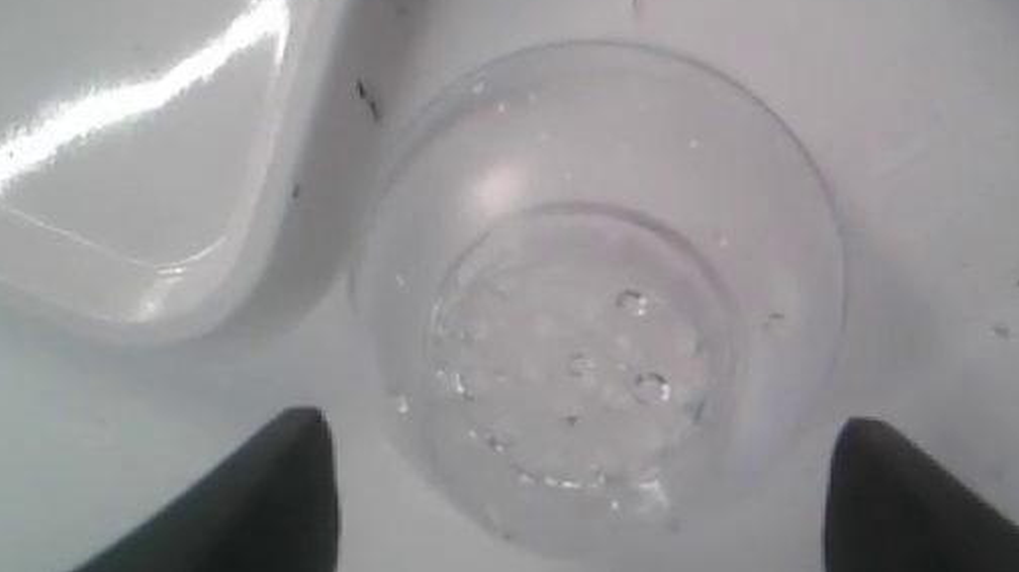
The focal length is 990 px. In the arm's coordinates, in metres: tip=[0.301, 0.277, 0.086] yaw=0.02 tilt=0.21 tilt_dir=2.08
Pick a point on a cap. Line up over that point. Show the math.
Cap: at (603, 296)
Spot straight below the gripper: (609, 374)
Gap right in the picture ~ -0.001 m
Gap up in the picture ~ 0.015 m
Picture right, in the arm's axes = (cos(yaw), sin(yaw)) = (cos(0.02), sin(0.02)) = (1.000, 0.020)
Picture up, in the arm's axes = (-sin(yaw), cos(yaw)) = (-0.020, 1.000)
Move = gap right * picture right + gap up * picture up = -0.001 * (1.000, 0.020) + 0.015 * (-0.020, 1.000) = (-0.001, 0.015) m
Goal = tip + move = (0.301, 0.277) + (-0.001, 0.015) = (0.300, 0.292) m
Distance to move = sqrt((-0.001)**2 + 0.015**2) = 0.015 m
Lined up before the move (within 0.02 m)? 0.015 < 0.02, so yes
